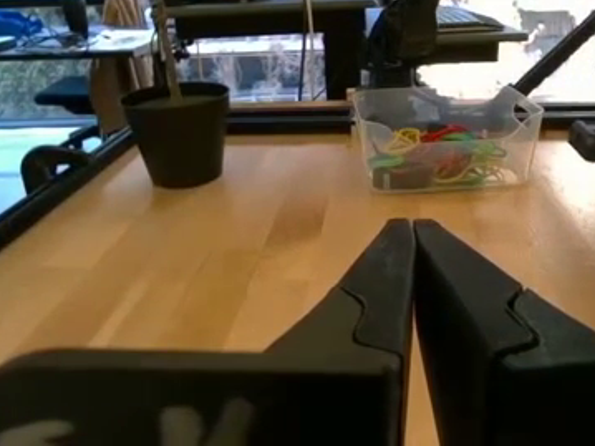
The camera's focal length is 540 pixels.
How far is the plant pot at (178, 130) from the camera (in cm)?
57.6
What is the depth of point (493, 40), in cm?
112.7
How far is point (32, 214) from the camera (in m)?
0.54
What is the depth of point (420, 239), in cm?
9.6
